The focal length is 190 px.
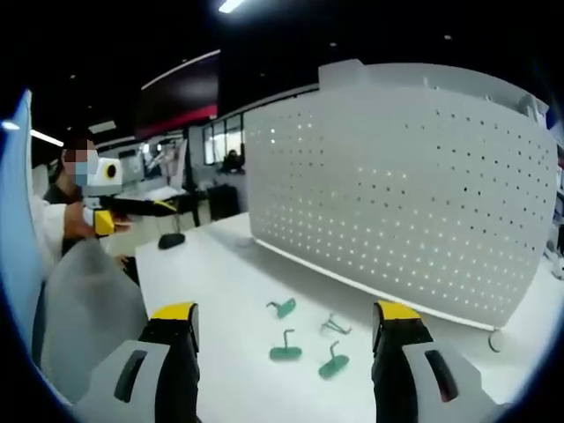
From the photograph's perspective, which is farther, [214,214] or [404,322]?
[214,214]

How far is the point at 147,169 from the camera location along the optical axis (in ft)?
12.441

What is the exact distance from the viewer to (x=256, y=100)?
3985 millimetres

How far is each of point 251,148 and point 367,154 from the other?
30.0 centimetres

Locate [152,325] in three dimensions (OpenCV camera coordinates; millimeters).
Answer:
(-70, 57, 67)

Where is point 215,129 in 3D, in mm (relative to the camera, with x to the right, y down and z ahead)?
(-2129, -2684, 4983)

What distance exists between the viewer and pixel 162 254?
0.465 meters

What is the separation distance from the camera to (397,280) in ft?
0.922

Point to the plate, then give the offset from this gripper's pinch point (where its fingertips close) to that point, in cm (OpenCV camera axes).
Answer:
(397, 185), offset (16.1, -10.5, 12.1)

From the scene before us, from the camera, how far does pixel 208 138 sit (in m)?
4.857

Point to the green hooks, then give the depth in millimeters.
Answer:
[285,352], 216 millimeters

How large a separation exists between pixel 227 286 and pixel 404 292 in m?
0.350

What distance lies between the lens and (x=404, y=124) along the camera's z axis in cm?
21.0

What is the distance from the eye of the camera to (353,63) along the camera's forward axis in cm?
198.6

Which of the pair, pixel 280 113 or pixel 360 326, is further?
pixel 280 113

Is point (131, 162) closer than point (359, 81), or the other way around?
point (359, 81)

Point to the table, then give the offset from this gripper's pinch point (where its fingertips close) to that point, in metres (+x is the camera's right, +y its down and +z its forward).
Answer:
(211, 272), offset (-0.186, 0.074, 0.275)

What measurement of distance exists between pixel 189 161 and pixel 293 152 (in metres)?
0.755

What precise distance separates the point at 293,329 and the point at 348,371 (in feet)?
0.373

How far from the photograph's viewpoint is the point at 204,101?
0.616 m
